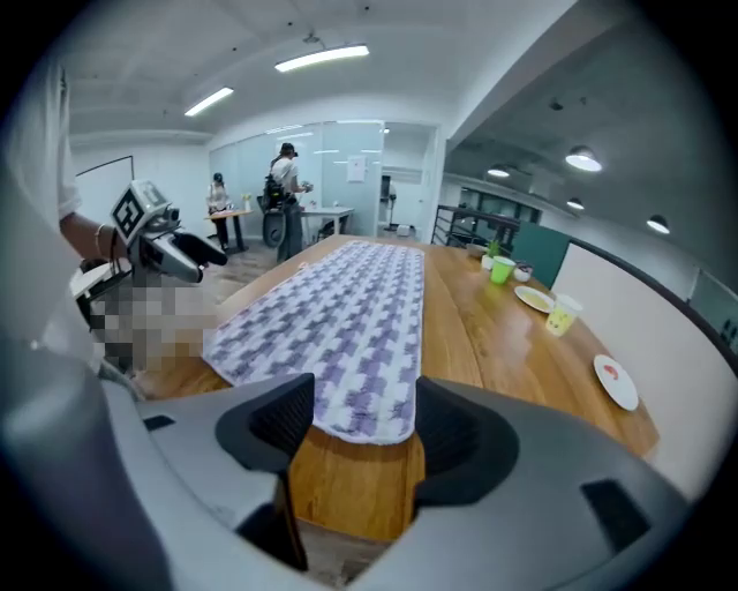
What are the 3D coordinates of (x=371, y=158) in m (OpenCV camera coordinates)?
(0.078, -2.304, 2.598)

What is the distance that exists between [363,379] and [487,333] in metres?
0.256

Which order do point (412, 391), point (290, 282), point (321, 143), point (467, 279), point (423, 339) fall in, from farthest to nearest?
point (321, 143), point (467, 279), point (290, 282), point (423, 339), point (412, 391)

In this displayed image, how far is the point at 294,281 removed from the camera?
427 mm

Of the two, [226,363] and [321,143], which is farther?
[321,143]

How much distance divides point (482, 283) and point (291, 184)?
2.061 m

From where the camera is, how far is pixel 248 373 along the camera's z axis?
0.194 meters

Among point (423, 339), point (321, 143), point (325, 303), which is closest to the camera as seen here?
point (423, 339)

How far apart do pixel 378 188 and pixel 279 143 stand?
2168 mm

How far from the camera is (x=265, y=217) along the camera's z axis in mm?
1876

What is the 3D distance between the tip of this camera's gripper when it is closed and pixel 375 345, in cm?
15.5

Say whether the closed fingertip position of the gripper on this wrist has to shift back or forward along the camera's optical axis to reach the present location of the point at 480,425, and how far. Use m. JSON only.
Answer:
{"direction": "back", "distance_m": 0.062}

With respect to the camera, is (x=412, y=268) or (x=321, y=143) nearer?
(x=412, y=268)

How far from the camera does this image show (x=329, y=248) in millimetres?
690

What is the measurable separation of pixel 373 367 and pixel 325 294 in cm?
20.5

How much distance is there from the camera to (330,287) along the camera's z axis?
404 mm

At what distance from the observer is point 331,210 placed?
2.322 metres

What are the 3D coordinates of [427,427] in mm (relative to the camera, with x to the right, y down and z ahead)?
(31, 71, 73)

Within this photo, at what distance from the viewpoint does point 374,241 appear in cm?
83.9

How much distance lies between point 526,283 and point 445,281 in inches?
14.57

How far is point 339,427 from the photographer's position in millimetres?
152

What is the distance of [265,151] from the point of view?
256.6 centimetres

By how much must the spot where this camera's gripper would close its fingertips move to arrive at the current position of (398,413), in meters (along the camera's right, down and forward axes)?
(0.042, 0.084, 0.063)

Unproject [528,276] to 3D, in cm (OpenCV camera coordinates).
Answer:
(60.5, -5.5, 51.2)

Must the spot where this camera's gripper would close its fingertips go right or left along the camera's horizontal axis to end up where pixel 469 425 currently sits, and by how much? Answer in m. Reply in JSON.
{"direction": "right", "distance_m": 0.044}

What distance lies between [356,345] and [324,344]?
0.161 feet
